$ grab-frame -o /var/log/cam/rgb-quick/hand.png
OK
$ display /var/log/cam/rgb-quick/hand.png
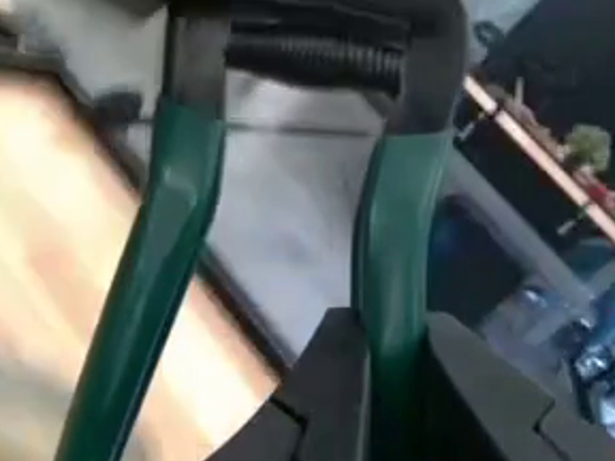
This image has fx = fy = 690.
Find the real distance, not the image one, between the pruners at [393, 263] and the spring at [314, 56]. 38 millimetres
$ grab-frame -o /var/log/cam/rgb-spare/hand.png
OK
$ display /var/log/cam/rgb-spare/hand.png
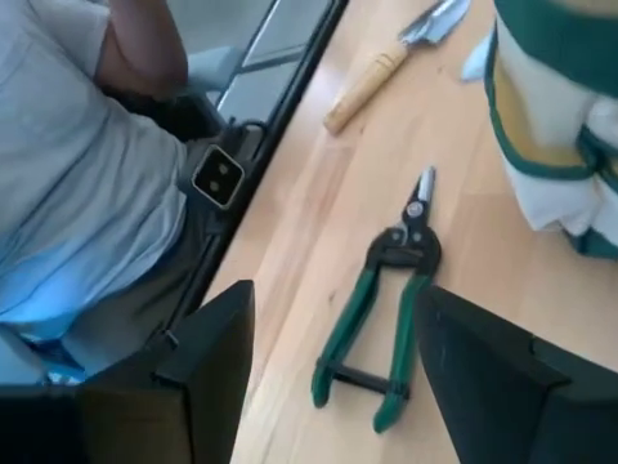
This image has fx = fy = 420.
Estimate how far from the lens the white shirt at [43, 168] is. 420 millimetres
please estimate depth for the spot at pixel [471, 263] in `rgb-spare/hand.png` 237 millimetres
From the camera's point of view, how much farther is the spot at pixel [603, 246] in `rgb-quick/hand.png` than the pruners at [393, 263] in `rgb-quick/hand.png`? 2929 millimetres
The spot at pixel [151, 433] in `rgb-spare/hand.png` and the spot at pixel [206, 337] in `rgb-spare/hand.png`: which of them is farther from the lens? The spot at pixel [206, 337] in `rgb-spare/hand.png`
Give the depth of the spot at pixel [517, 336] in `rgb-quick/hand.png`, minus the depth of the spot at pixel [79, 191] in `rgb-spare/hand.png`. 2778 millimetres
